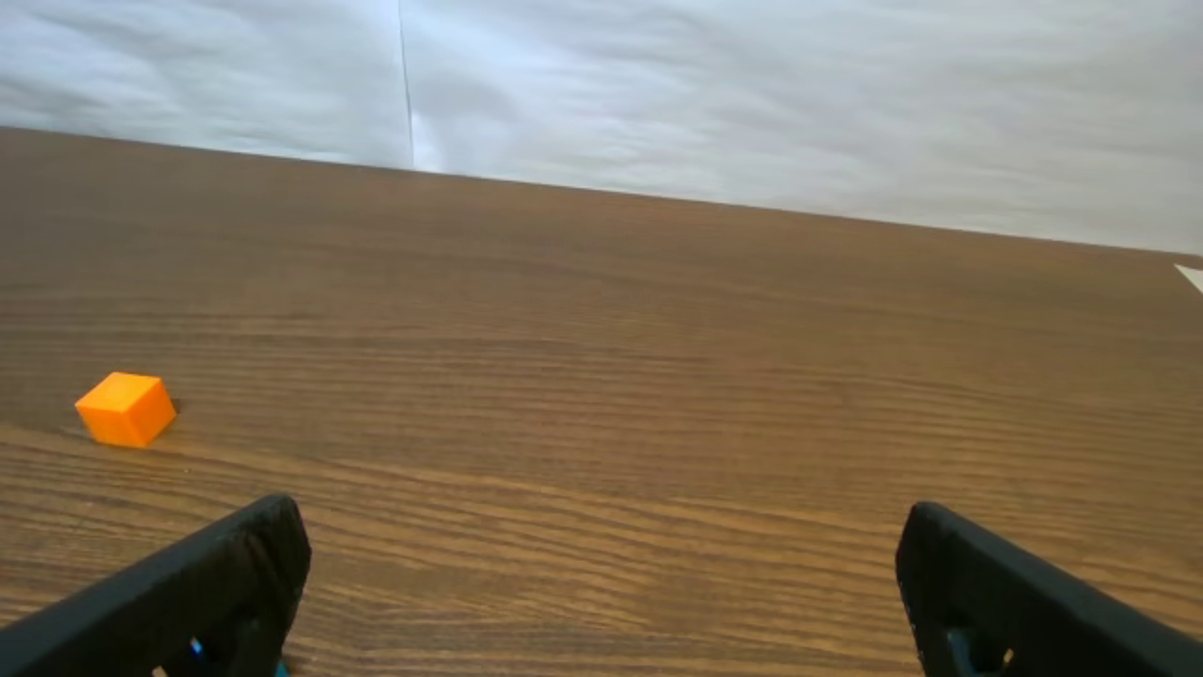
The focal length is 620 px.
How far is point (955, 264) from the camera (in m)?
0.556
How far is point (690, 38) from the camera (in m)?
0.538
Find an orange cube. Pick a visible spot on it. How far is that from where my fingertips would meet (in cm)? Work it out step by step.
Where the fingertips would meet: at (600, 534), depth ~ 9.9 cm
Orange cube: at (126, 412), depth ~ 30.1 cm
Forward = object depth - fingertip depth = 30.1 - 9.9 = 20.2 cm
Right of the fingertips ~ -23.3 cm
Down from the fingertips ~ 0.3 cm
Straight-line distance = sqrt(forward**2 + right**2 + down**2) = sqrt(20.2**2 + (-23.3)**2 + 0.3**2) = 30.8 cm
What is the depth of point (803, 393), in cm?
39.0
